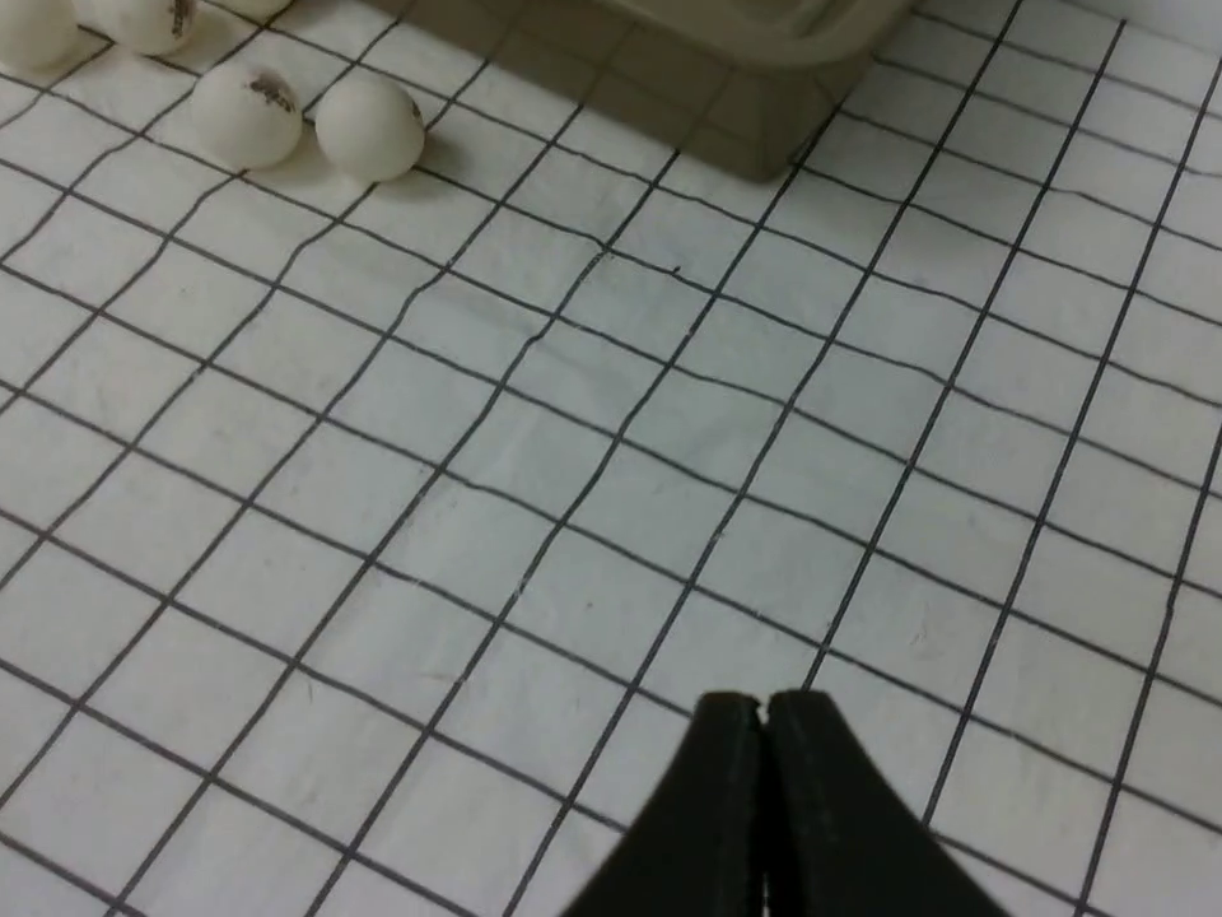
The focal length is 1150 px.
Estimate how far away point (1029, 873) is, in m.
0.337
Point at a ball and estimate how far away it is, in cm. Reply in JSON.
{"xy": [372, 129], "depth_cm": 44.8}
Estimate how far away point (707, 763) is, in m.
0.098
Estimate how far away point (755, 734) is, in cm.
10.4
